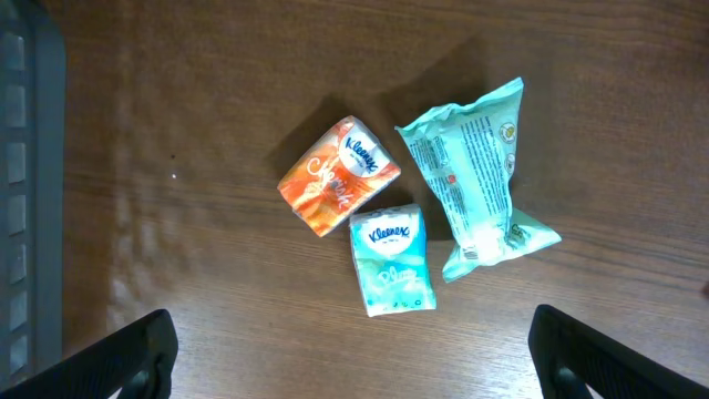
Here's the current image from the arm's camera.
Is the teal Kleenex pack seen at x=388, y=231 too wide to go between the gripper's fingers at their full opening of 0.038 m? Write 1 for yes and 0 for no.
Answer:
1
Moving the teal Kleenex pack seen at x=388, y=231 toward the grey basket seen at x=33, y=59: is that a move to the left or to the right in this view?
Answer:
Left.
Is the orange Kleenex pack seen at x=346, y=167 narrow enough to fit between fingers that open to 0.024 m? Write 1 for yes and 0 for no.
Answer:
0
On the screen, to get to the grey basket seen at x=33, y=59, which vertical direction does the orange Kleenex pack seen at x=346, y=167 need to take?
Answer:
Up.
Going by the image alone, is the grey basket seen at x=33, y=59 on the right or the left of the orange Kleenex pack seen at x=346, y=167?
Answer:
Left.
